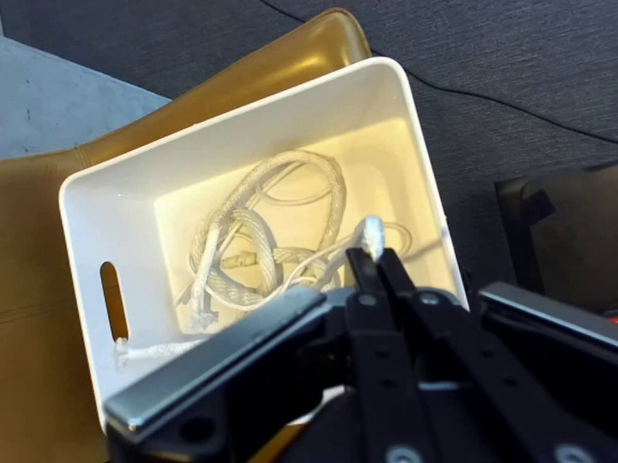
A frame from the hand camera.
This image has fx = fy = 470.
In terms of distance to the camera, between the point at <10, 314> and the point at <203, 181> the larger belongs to the point at <203, 181>.
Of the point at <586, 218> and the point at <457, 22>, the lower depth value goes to the point at <586, 218>.
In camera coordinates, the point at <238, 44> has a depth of 1269 mm.
